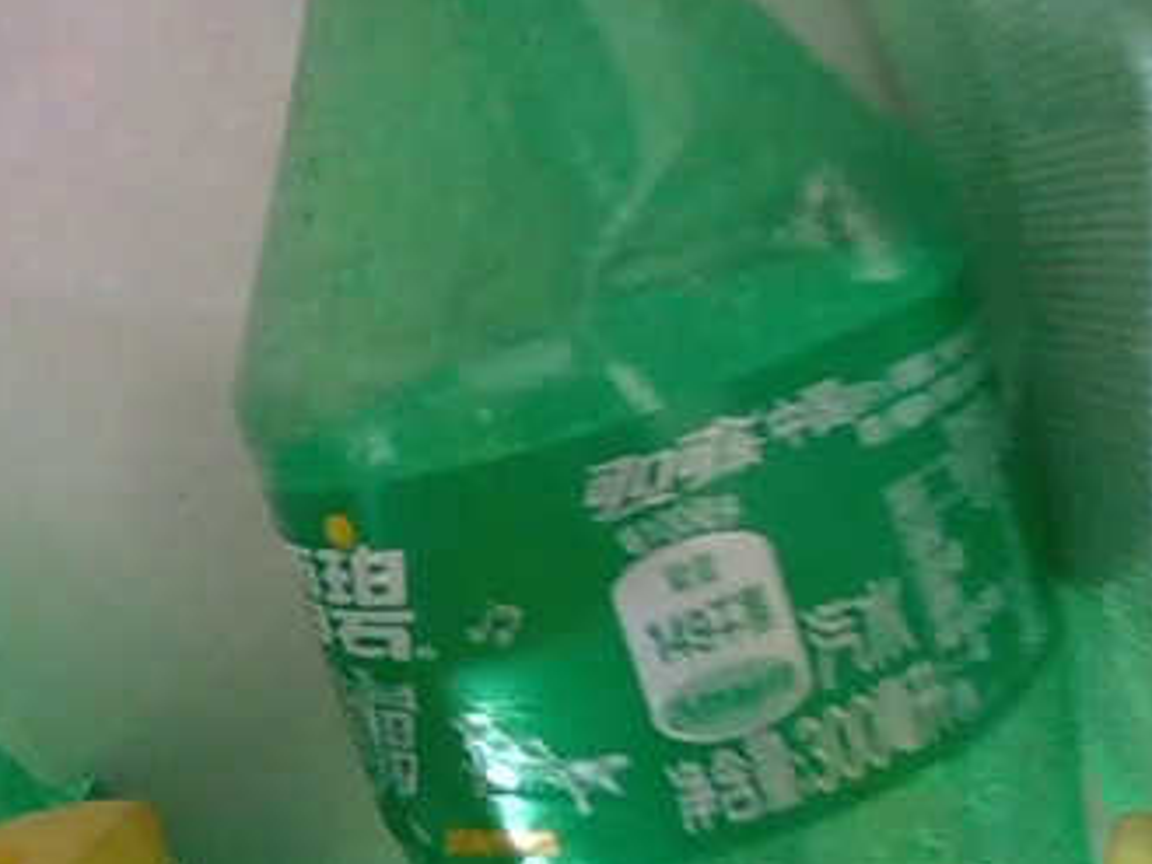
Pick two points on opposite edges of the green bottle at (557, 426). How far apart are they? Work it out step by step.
Real size: about 5.3 cm
Endpoints: (271, 500), (977, 319)
Size in pixels = sqrt((977 - 271)^2 + (500 - 319)^2) = 729 px
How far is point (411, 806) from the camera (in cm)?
10.1
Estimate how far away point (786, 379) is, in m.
0.090
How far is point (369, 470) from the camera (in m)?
0.093
